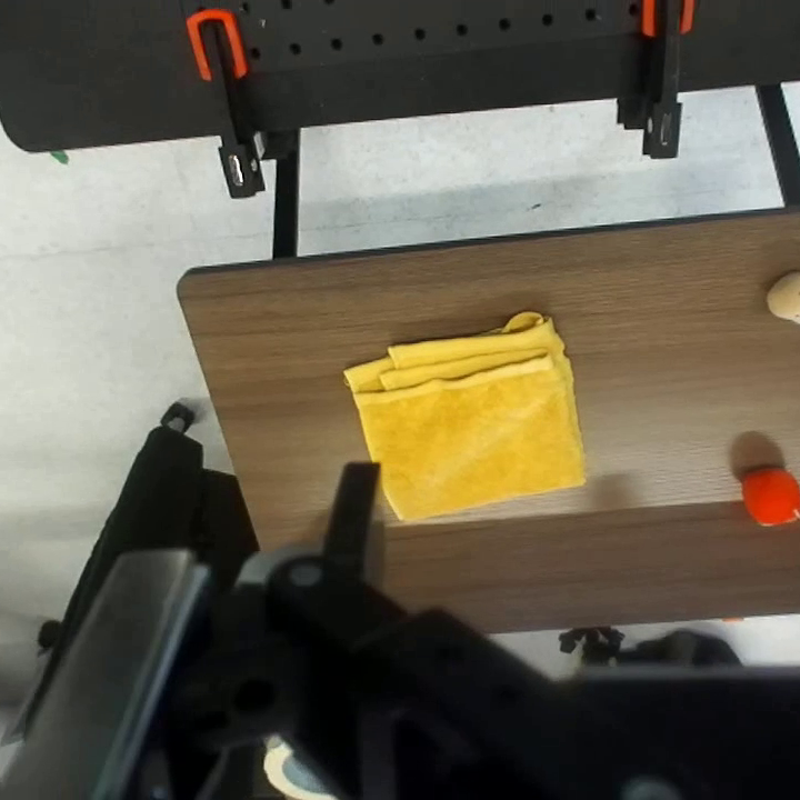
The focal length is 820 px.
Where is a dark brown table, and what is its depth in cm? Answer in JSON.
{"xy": [680, 390], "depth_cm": 70.8}
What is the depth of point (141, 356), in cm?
149.2
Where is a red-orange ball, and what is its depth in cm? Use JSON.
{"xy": [771, 496], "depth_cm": 73.7}
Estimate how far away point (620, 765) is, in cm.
7.0
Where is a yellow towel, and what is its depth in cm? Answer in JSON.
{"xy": [476, 435], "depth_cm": 70.8}
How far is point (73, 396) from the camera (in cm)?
154.2
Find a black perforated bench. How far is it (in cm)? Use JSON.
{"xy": [471, 92], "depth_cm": 55.0}
